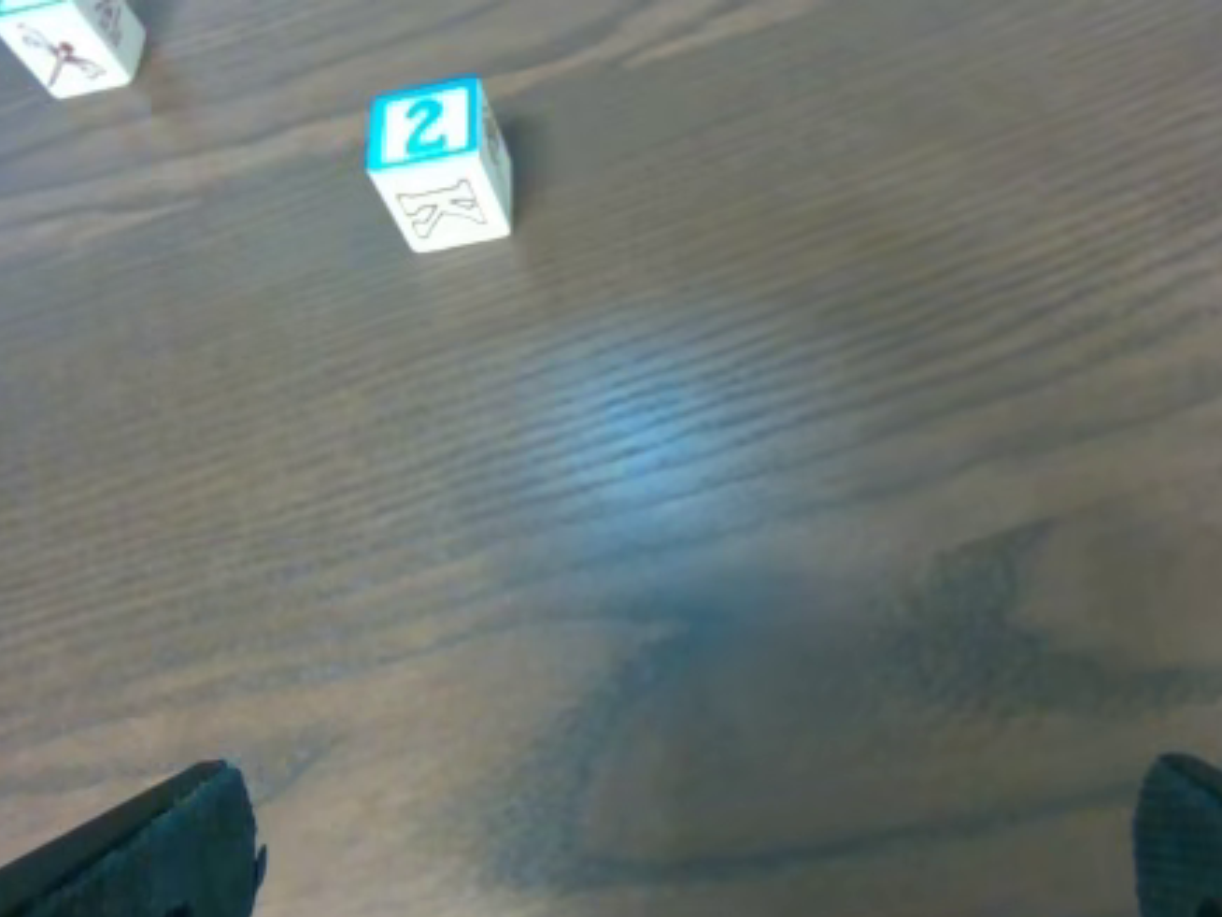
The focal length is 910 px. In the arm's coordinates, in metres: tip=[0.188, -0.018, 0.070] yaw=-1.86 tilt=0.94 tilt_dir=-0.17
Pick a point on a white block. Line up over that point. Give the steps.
White block: at (77, 40)
Going straight down, the gripper lands at: (751, 907)
Gap right in the picture ≈ -0.211 m
Gap up in the picture ≈ 0.256 m
Picture right, in the arm's axes = (cos(yaw), sin(yaw)) = (cos(-1.86), sin(-1.86)) = (-0.285, -0.958)
Picture up, in the arm's axes = (-sin(yaw), cos(yaw)) = (0.958, -0.285)
Move = gap right × picture right + gap up × picture up = -0.211 × (-0.285, -0.958) + 0.256 × (0.958, -0.285) = (0.305, 0.129) m
Goal = tip + move = (0.188, -0.018) + (0.305, 0.129) = (0.493, 0.111) m
Distance to move = √(0.305² + 0.129²) = 0.331 m
Already lined up (within 0.02 m)? 0.331 ≥ 0.02, so no
